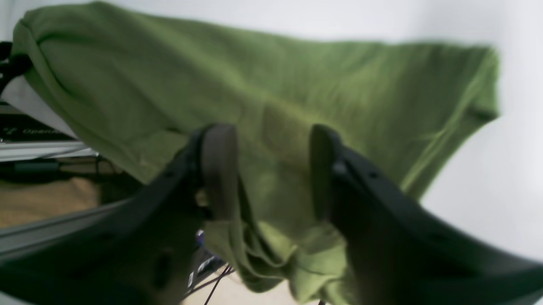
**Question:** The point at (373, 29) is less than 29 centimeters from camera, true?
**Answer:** Yes.

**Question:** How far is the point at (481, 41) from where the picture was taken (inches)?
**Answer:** About 5.9 inches.

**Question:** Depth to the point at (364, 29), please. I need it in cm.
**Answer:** About 17.3 centimeters.

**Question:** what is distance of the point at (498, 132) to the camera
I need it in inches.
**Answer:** About 5.9 inches.

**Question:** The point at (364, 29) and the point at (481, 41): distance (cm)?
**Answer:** About 7.5 centimeters.

